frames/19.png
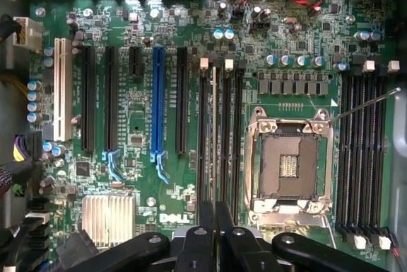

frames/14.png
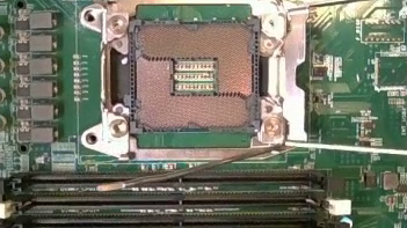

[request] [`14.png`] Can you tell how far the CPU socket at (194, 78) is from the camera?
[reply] 21.0 cm
